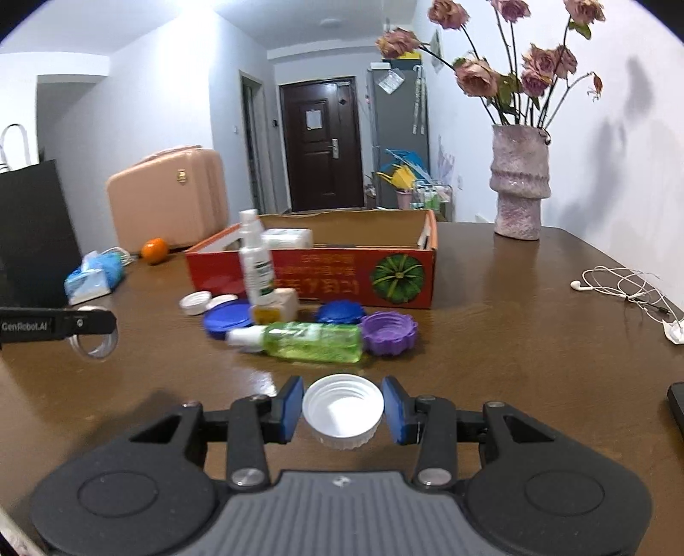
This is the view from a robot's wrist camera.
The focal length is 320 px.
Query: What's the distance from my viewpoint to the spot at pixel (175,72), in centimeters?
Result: Around 207.3cm.
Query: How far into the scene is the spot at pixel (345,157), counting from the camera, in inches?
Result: Around 175.0in.
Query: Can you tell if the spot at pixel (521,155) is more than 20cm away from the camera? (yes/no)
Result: Yes.
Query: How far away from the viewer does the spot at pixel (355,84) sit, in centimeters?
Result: Around 386.9cm.
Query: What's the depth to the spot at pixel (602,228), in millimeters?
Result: Around 504mm.
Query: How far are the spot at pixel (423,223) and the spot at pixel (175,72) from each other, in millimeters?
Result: Around 3144mm.
